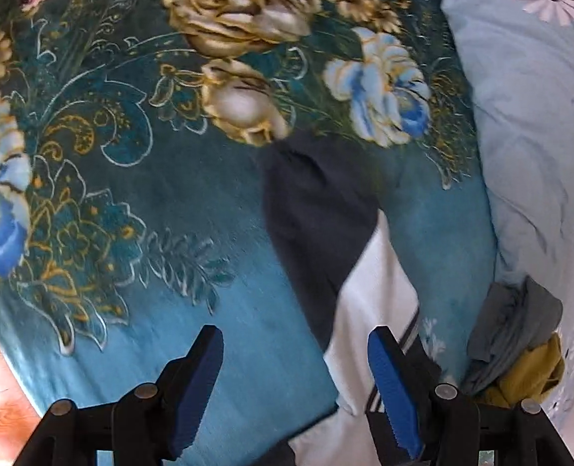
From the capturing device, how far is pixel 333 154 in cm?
34.6

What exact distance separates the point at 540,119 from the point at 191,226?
57.9cm

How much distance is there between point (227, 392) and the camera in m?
0.304

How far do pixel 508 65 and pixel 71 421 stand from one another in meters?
0.647

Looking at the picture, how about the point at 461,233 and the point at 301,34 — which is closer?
the point at 301,34

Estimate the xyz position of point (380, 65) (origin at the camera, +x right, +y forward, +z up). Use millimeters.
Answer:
(133, 384, 244)

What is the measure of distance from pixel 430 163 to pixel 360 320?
10.11 inches

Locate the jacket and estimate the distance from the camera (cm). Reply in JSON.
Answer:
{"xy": [337, 258], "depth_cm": 33.7}

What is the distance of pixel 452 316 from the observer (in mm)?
448

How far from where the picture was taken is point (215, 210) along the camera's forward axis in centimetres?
30.2

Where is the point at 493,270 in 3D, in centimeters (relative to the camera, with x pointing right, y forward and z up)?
(39.9, 49.4, -6.9)

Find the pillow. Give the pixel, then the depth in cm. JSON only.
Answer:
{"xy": [532, 99], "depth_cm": 36.8}

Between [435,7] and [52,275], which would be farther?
[435,7]

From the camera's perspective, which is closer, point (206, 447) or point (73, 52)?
point (73, 52)

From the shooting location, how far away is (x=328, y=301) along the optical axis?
13.40 inches

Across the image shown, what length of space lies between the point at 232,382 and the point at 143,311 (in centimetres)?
12.5

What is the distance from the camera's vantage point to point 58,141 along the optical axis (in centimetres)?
23.3

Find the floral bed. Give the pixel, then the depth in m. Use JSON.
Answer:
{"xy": [113, 208], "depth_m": 0.261}

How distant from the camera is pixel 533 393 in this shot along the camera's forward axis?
0.400 m

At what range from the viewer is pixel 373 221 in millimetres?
336
